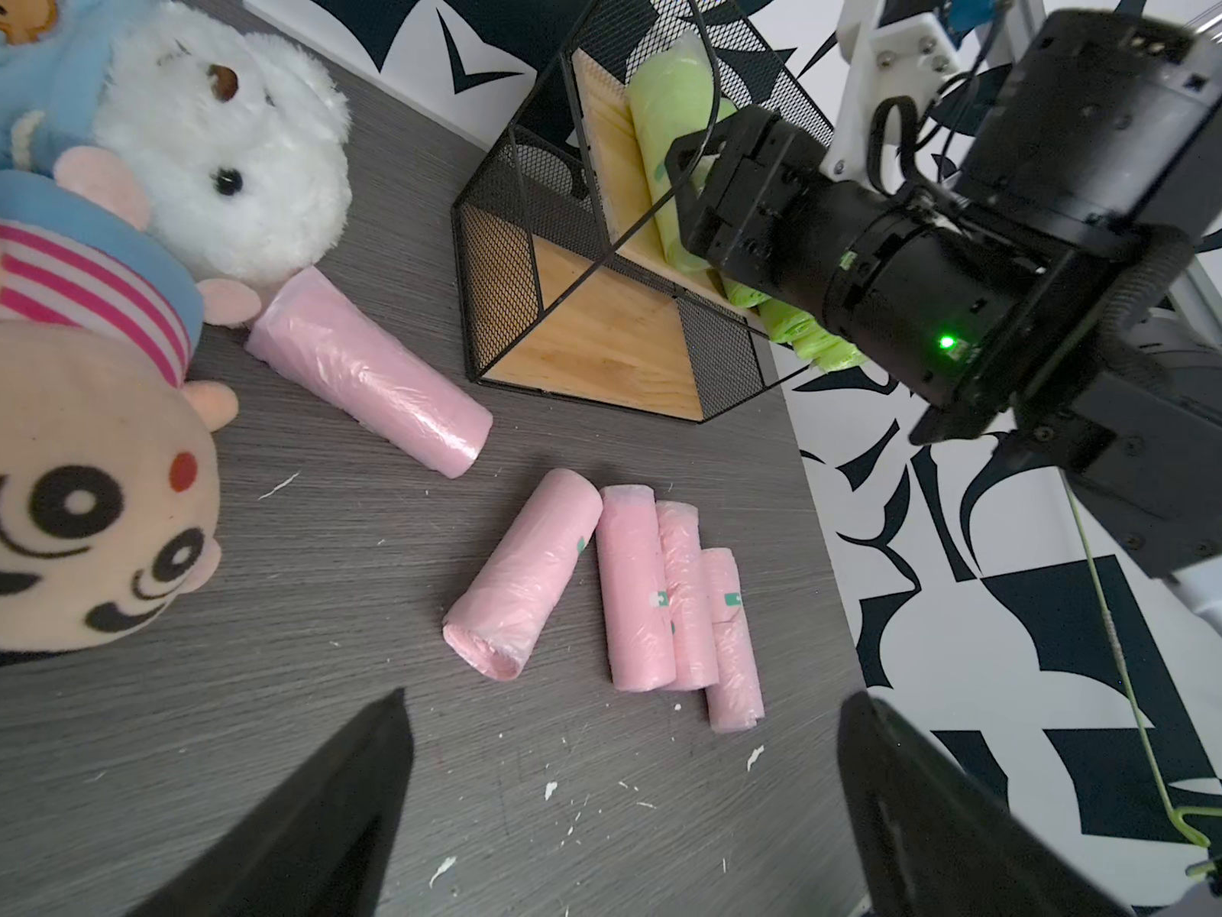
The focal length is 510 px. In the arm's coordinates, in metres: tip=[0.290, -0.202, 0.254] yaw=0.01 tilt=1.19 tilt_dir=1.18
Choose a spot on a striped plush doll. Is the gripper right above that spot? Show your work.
Striped plush doll: at (28, 477)
Where the gripper would land: (269, 764)
Offset right in the image ~ -0.107 m
Offset up in the image ~ 0.063 m
Image right, in the arm's axes = (cos(yaw), sin(yaw)) = (cos(0.01), sin(0.01)) = (1.000, 0.010)
Image up, in the arm's axes = (-sin(yaw), cos(yaw)) = (-0.010, 1.000)
Move = offset right * image right + offset up * image up = -0.107 * (1.000, 0.010) + 0.063 * (-0.010, 1.000) = (-0.108, 0.062) m
Target = tip + move = (0.290, -0.202) + (-0.108, 0.062) = (0.182, -0.140) m
Length of the move = sqrt((-0.108)**2 + 0.062**2) = 0.125 m
Lined up (within 0.02 m)? 0.125 >= 0.02, so no
